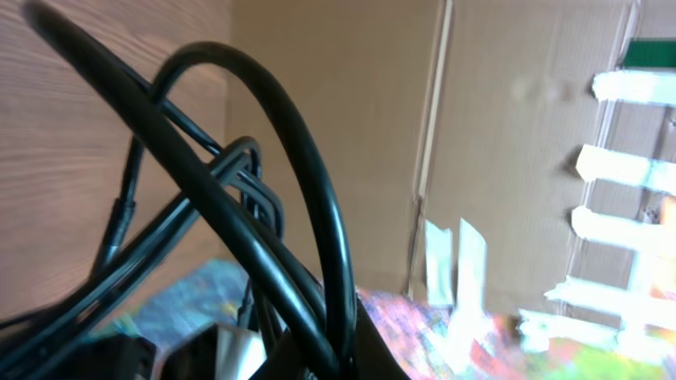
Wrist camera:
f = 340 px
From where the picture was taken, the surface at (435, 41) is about 65 centimetres away.
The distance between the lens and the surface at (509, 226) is 67 centimetres.
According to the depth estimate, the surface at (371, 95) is 69 centimetres from the camera.
